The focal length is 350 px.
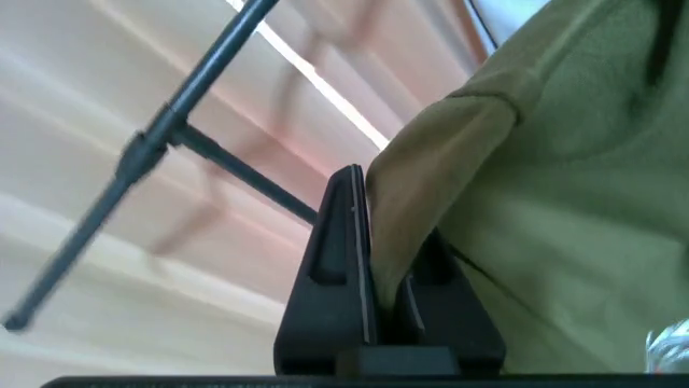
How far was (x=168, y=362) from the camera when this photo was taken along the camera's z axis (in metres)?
0.666

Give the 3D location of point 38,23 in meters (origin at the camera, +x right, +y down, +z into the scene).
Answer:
(-0.330, -0.186, 0.382)

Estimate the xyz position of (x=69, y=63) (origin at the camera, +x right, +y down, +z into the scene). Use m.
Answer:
(-0.314, -0.151, 0.404)

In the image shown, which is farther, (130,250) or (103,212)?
(130,250)

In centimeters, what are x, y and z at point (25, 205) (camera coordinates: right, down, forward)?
(-39.0, 1.4, 43.2)

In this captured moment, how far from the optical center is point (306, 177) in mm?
620

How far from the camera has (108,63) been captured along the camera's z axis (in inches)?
16.69

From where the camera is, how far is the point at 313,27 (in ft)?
1.616

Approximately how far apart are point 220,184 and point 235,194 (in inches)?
1.23

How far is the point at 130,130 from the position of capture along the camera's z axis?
450 millimetres

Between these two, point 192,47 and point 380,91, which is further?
point 380,91

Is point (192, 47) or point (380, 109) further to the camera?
point (380, 109)

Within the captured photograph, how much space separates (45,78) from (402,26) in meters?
0.456

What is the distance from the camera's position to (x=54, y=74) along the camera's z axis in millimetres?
394

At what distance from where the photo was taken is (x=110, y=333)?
0.579 metres

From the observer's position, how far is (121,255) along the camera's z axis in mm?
511

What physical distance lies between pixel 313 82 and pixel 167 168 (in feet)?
0.791

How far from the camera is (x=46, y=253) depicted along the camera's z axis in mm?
453

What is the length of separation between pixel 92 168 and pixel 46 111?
0.080 meters

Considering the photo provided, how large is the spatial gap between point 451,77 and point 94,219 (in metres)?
0.555

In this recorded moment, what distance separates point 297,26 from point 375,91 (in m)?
0.165
